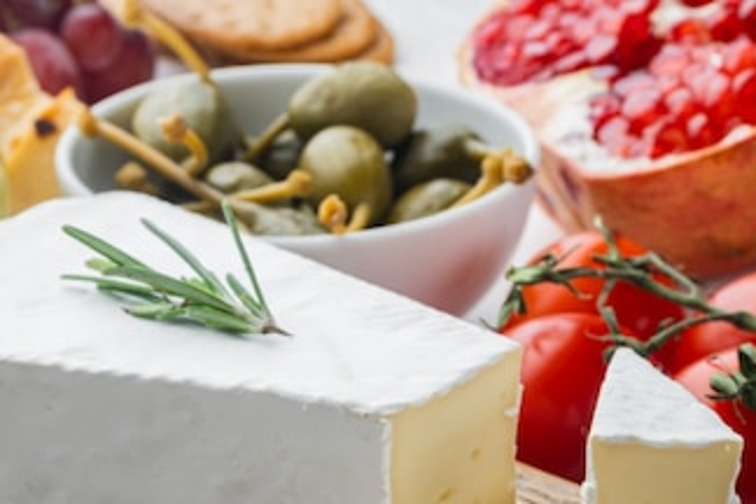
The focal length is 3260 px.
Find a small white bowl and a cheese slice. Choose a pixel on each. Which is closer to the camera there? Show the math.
Small white bowl: pixel (367, 253), depth ≈ 67.2 cm
Cheese slice: pixel (169, 411), depth ≈ 58.4 cm
Comparison: 58.4 < 67.2
Closer: cheese slice
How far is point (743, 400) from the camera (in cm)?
60.5
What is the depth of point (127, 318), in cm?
60.0
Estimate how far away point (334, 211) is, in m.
0.682
